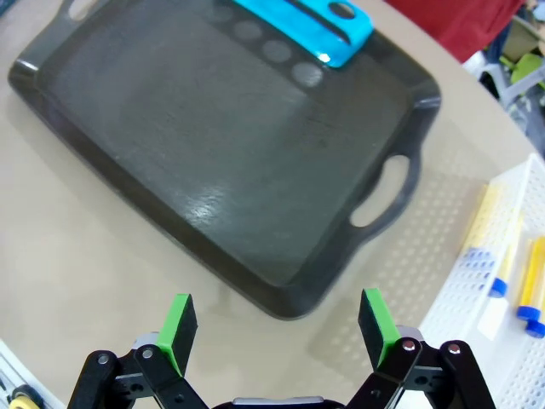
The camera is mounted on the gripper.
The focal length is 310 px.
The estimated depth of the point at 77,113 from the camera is 0.247 metres.
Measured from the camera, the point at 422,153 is 0.293 metres away.
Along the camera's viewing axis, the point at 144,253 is 0.245 metres out.
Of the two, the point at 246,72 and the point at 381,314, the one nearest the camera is the point at 381,314.
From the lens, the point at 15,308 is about 0.217 metres away.
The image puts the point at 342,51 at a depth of 0.258 metres.
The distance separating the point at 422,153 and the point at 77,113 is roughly 0.349 metres.
